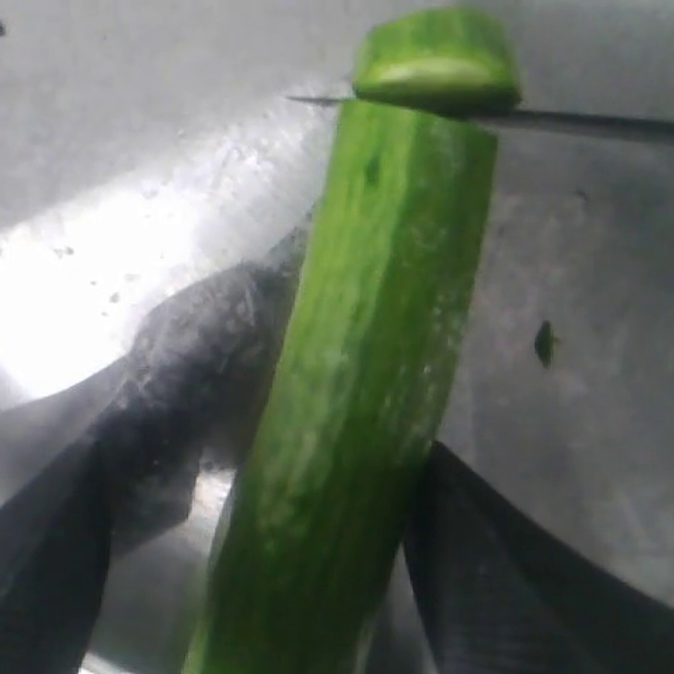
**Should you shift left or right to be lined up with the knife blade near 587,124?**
right

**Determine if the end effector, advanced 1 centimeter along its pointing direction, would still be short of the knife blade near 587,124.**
yes

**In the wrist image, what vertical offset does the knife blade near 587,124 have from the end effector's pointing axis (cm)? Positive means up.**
5.9

